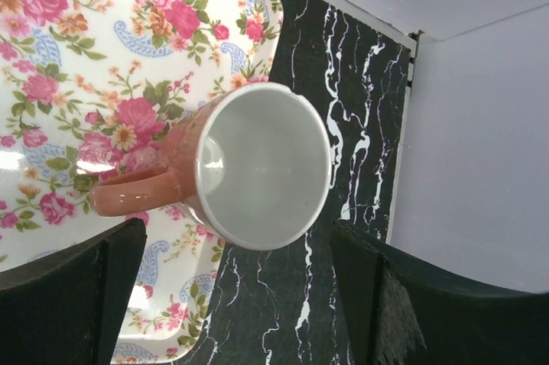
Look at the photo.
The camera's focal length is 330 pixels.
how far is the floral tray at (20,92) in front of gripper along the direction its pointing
3.3 in.
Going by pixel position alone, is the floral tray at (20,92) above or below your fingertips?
Above.
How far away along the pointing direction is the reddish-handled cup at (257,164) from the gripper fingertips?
2.9 in.
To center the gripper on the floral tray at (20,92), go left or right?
Left.
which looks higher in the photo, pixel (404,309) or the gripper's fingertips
The gripper's fingertips.
